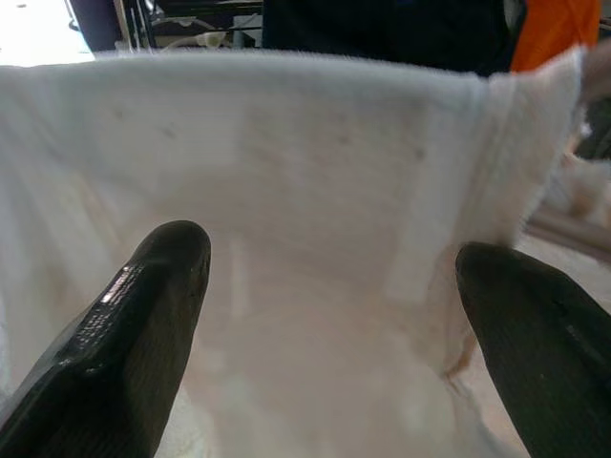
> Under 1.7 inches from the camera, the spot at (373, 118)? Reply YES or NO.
NO
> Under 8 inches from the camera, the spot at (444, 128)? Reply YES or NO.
YES
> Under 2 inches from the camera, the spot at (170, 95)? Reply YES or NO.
NO
